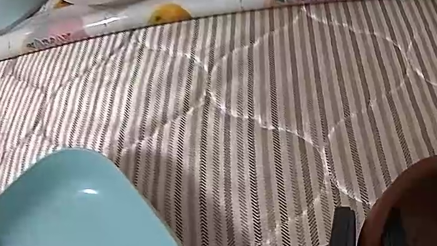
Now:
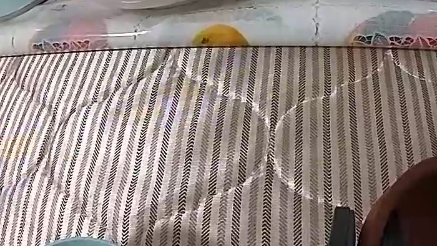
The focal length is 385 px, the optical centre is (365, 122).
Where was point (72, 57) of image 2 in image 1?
[57, 49]
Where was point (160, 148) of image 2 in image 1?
[126, 98]
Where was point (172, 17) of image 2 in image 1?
[133, 6]
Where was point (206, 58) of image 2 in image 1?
[160, 32]
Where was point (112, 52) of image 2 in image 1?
[89, 40]
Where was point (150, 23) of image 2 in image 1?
[116, 12]
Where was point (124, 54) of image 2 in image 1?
[98, 40]
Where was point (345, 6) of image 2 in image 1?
out of view
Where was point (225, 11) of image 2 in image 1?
out of view
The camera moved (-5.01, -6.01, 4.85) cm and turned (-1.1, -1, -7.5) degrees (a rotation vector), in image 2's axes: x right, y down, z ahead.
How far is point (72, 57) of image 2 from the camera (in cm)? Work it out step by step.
In image 1: (57, 49)
Lens distortion: too large to triangulate
Depth by eye ≈ 22.3 cm
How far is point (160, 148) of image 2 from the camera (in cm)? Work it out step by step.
In image 1: (126, 98)
Lens distortion: too large to triangulate
Depth by eye ≈ 20.0 cm
